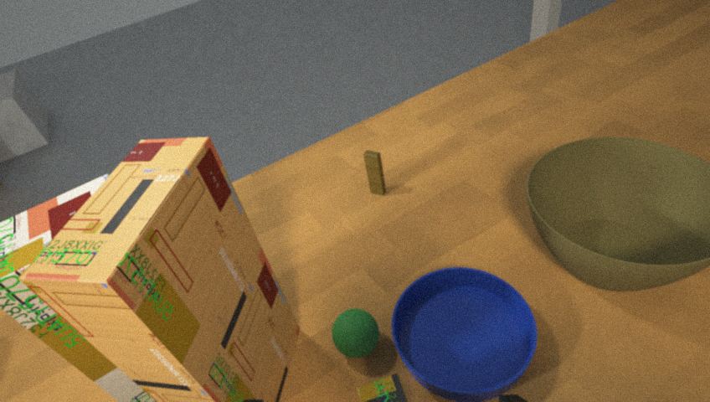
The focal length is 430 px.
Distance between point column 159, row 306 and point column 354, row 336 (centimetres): 18.5 cm
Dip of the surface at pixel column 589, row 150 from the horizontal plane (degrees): 77°
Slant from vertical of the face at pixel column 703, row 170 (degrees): 8°
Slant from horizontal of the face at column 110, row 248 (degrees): 0°
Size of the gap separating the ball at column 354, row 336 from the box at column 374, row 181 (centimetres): 18.4 cm
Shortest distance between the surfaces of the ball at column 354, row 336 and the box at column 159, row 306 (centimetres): 4.1 cm
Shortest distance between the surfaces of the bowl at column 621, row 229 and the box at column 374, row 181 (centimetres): 17.2 cm
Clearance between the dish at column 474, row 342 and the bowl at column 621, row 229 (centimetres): 4.7 cm
